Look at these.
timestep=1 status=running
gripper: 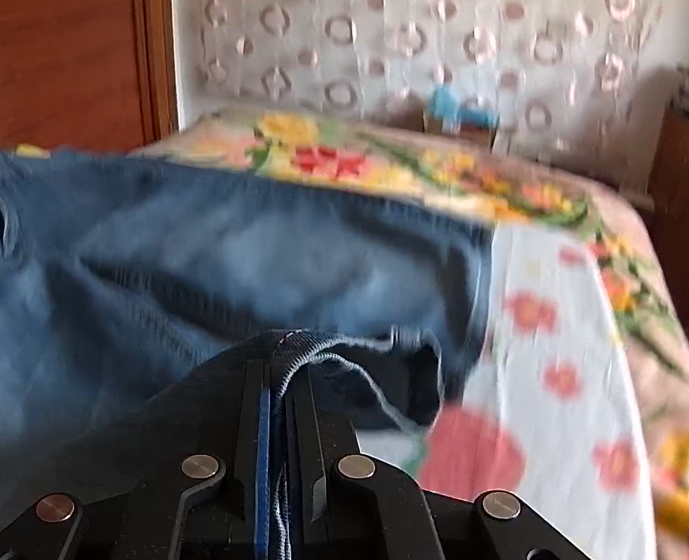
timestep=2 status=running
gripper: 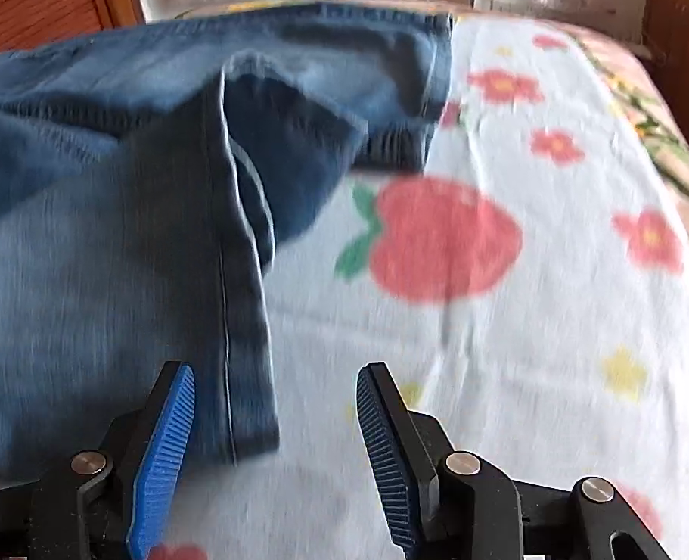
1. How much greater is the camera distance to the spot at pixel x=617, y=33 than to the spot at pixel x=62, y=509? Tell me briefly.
About 5.2 feet further away.
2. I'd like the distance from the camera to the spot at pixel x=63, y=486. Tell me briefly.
Maybe 0.2 feet.
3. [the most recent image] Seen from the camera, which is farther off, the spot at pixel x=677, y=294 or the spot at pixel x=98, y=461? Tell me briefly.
The spot at pixel x=677, y=294 sits farther back.
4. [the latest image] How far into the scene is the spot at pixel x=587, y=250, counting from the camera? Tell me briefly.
That's 0.6 feet.
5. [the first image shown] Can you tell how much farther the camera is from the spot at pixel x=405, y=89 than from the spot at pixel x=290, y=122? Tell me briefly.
2.1 feet farther.
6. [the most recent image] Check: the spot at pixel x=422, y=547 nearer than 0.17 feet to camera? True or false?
False.
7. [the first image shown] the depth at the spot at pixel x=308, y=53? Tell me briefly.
I'd say 6.7 feet.
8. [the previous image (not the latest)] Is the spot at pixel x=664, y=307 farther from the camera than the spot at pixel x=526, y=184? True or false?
False.
